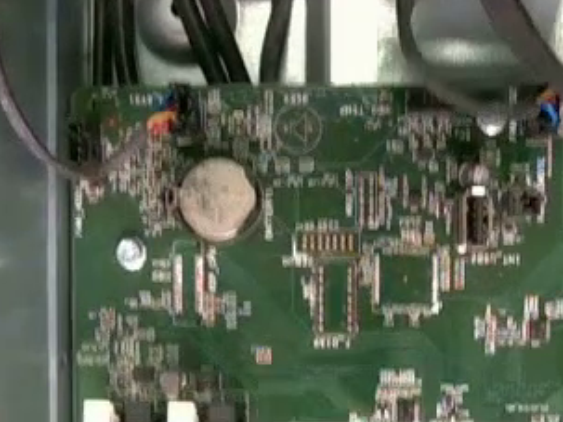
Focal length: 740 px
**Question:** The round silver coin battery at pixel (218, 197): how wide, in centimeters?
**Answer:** 2.1cm

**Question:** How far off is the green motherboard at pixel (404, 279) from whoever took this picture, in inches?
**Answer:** 7.6in

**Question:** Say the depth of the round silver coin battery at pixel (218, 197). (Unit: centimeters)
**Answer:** 18.7cm

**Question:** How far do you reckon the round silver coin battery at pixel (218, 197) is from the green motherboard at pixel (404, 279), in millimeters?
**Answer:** 52mm

